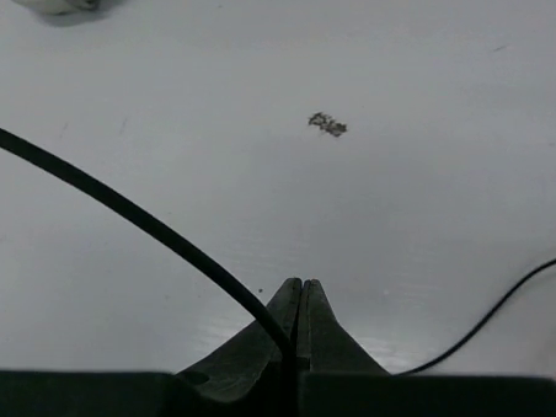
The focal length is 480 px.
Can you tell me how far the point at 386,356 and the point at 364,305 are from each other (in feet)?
0.097

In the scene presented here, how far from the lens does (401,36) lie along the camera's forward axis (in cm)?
32.3

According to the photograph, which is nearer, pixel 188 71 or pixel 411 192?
pixel 411 192

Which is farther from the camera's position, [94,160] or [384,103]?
[94,160]

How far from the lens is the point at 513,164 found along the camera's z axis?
0.840 feet

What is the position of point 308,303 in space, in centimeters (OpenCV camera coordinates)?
(0.8, 2.4, 12.0)

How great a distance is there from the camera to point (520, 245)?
0.777ft

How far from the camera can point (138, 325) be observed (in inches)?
12.32

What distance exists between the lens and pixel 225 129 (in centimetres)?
35.2

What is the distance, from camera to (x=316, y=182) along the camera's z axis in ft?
0.993

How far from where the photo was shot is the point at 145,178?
0.364 metres

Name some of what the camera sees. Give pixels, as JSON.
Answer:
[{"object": "cord", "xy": [101, 191]}]

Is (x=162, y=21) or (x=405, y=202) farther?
(x=162, y=21)

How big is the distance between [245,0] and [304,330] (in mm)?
360

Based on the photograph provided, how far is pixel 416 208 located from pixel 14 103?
15.50 inches

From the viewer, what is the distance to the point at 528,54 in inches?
11.00

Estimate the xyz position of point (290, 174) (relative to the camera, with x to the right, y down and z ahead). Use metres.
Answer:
(0.009, -0.022, 0.314)

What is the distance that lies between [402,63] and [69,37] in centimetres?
33.2
